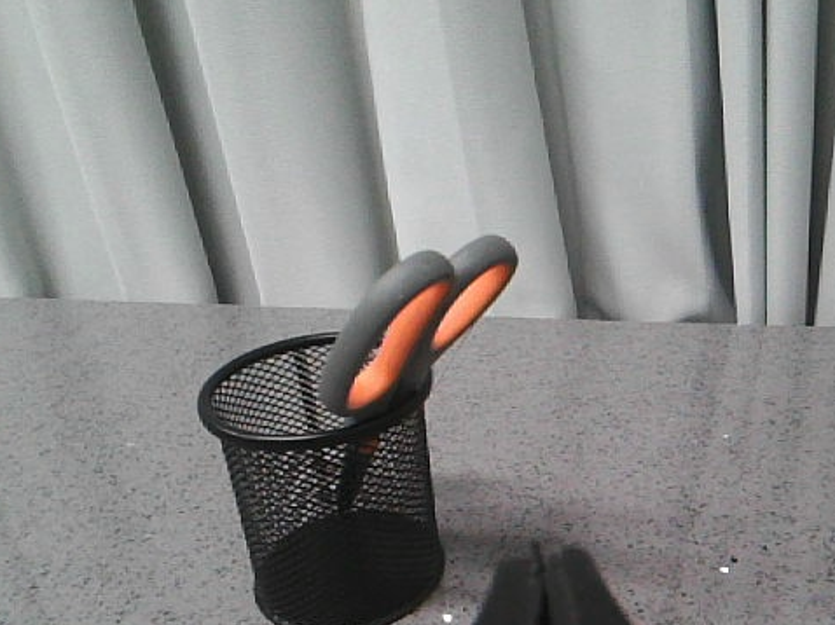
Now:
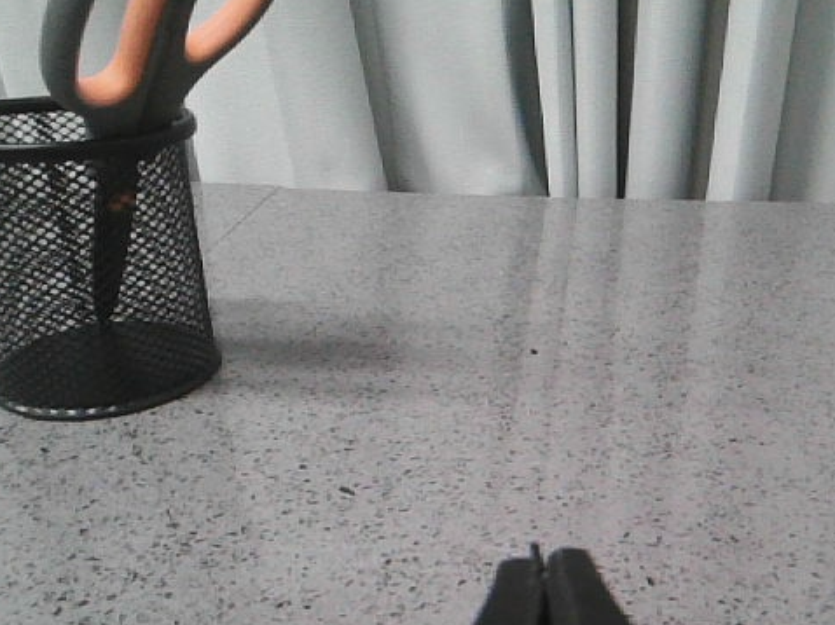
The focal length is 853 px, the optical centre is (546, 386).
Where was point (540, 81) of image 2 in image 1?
[731, 214]
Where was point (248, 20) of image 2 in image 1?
[481, 306]
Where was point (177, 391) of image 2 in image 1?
[410, 605]
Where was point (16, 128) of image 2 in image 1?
[282, 373]
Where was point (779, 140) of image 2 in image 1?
out of view
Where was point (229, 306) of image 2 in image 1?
[447, 485]
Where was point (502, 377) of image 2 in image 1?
[704, 595]
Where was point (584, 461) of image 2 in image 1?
out of view
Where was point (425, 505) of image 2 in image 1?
out of view
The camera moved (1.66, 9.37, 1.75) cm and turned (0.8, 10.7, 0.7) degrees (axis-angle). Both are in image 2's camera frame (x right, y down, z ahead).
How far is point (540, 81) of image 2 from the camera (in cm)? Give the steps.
Match in image 1: (731, 214)
Lens distortion: small
Corrected for the turn = (731, 214) rotated by (-0.8, -10.7, -0.7) degrees = (567, 229)
Disparity in y = 229 - 81 = 148 px
Pixels from centre = 229 - 386 = -157 px
Depth = (focal length * move down - pixels from centre * move ahead) / disparity = (853 * 9.37 - (-157) * 1.75) / 148 = (7992.61 - (-274.75)) / 148 = 8267.36 / 148 = 55.9 cm
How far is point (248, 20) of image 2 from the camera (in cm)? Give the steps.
Match in image 1: (481, 306)
Lens distortion: small
Corrected for the turn = (481, 306) rotated by (-0.8, -10.7, -0.7) degrees = (316, 317)
Disparity in y = 317 - 20 = 297 px
Pixels from centre = 317 - 386 = -69 px
Depth = (focal length * move down - pixels from centre * move ahead) / disparity = (853 * 9.37 - (-69) * 1.75) / 297 = (7992.61 - (-120.75)) / 297 = 8113.36 / 297 = 27.3 cm
